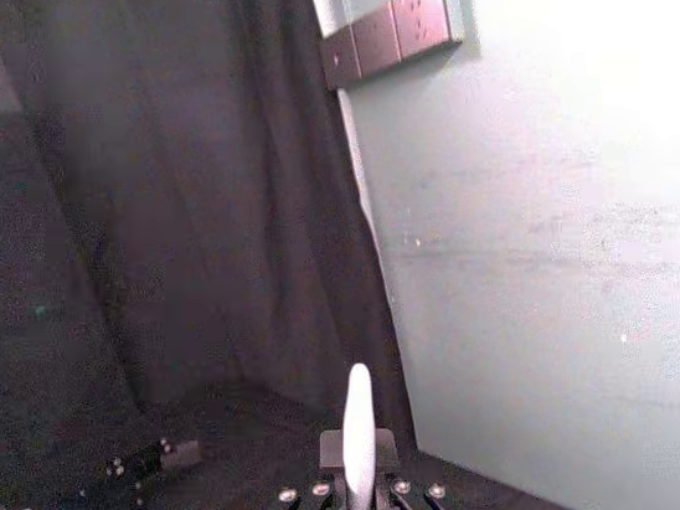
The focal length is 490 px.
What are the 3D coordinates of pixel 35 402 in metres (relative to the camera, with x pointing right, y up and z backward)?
(-0.473, -0.229, -0.733)

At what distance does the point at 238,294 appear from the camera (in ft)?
2.92

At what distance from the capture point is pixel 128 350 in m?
0.81

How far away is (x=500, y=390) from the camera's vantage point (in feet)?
2.72

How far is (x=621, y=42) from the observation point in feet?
1.89

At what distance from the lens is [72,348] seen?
2.487 feet

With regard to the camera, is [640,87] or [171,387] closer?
[640,87]

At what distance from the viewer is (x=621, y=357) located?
671 mm

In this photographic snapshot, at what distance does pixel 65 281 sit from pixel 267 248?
336mm

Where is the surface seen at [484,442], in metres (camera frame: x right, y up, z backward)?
(0.261, -0.340, -0.885)

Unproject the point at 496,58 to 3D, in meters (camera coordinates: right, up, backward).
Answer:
(0.216, 0.270, -0.682)

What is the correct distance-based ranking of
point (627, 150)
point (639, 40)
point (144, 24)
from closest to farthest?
point (639, 40), point (627, 150), point (144, 24)

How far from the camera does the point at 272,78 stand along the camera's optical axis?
0.86 m

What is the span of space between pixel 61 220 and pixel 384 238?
21.58 inches

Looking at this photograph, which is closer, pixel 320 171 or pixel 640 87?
pixel 640 87

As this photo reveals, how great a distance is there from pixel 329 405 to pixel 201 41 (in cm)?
70.5

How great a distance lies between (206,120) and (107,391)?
0.49 meters

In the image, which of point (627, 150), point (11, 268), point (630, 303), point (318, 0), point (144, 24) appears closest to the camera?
point (627, 150)

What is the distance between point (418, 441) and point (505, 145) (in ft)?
2.04

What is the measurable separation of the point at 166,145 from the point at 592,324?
2.321 feet

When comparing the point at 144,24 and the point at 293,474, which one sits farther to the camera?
the point at 144,24

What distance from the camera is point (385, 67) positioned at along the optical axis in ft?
2.54

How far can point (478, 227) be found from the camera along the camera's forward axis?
30.60 inches
